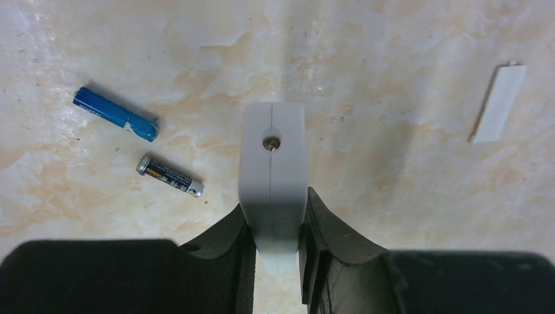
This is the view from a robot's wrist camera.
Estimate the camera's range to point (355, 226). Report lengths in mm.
250
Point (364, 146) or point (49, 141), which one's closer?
point (49, 141)
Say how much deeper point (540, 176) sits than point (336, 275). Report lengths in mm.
215
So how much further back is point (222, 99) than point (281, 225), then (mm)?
69
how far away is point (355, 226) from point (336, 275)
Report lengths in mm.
198
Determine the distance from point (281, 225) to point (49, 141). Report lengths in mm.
146
